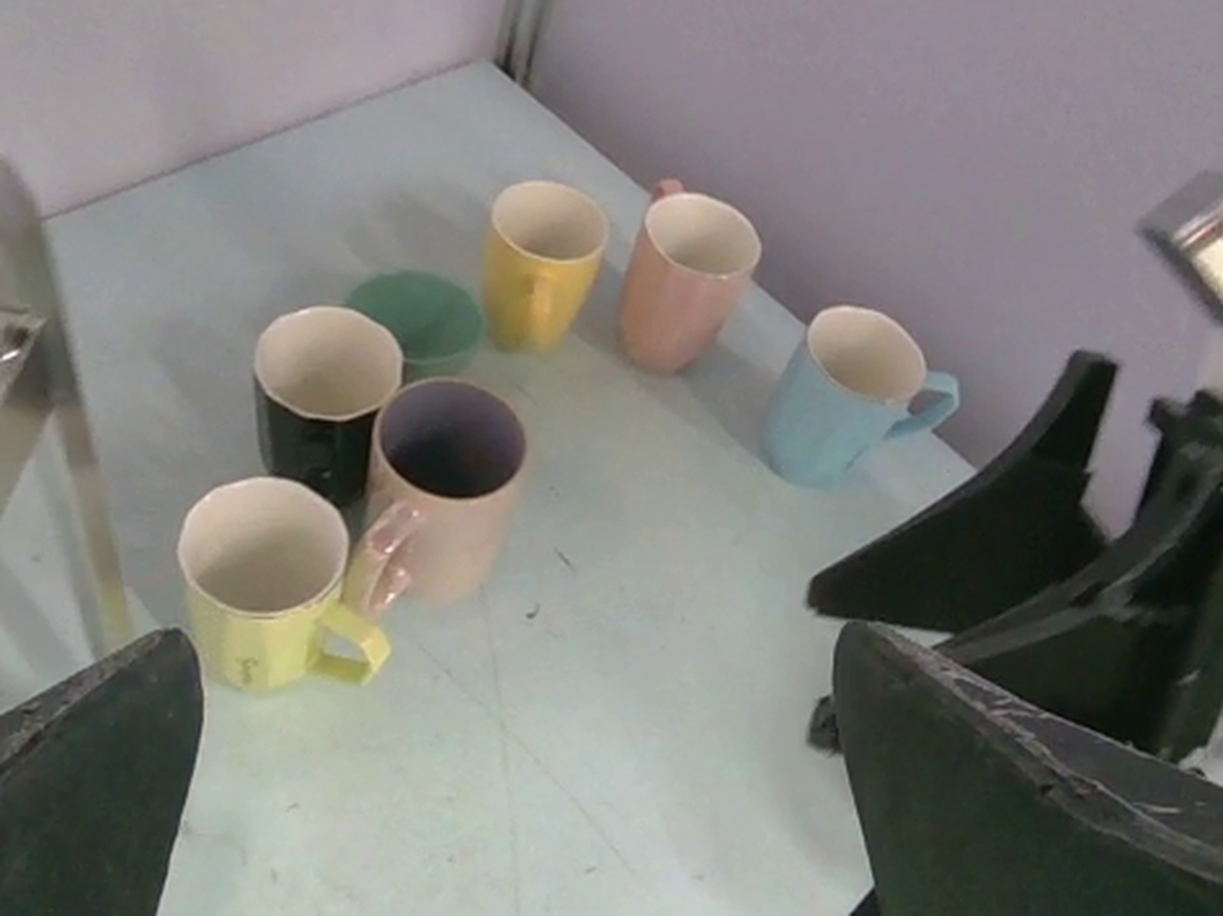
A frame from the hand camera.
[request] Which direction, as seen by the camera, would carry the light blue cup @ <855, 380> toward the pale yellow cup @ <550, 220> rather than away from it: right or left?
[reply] Left.
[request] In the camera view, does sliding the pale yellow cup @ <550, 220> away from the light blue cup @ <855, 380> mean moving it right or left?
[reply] Left.
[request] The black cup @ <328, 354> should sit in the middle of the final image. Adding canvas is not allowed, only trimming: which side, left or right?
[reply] Right.
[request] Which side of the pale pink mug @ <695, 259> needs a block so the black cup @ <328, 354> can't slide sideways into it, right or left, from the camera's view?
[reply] Left.
